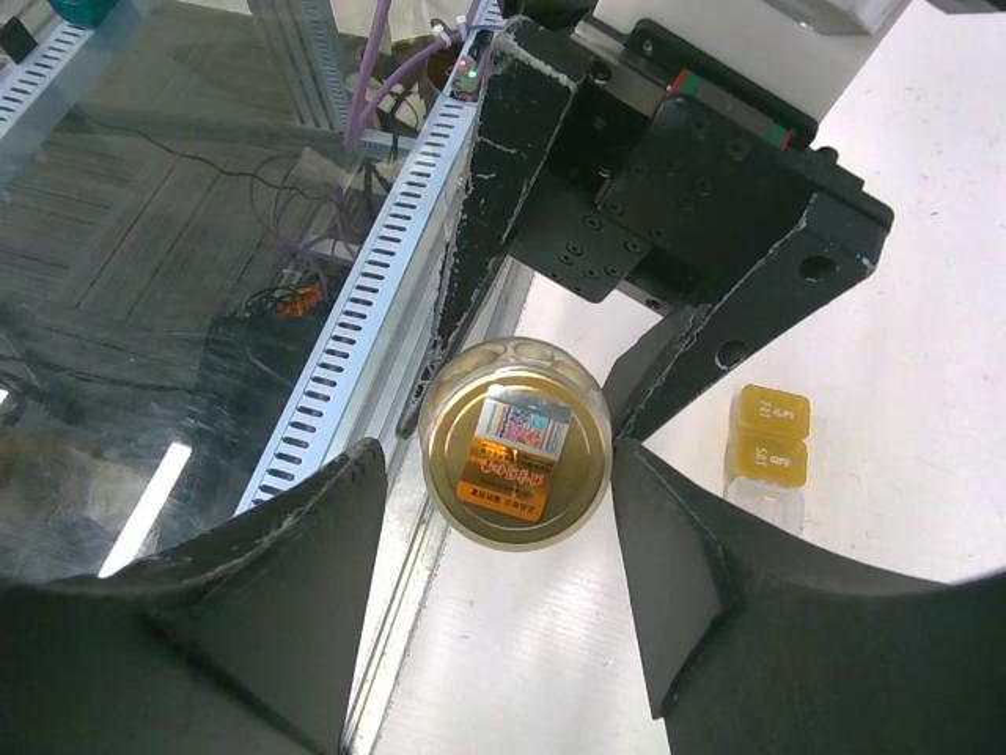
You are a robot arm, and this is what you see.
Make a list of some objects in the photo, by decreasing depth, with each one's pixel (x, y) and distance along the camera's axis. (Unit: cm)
1. small yellow container: [760, 409], 36.2 cm
2. small yellow container: [777, 460], 35.0 cm
3. small yellow container: [516, 433], 12.5 cm

